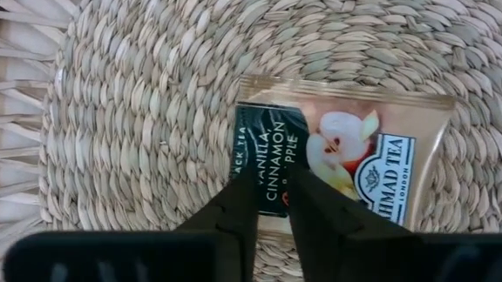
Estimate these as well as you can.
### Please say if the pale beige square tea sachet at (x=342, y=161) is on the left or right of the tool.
right

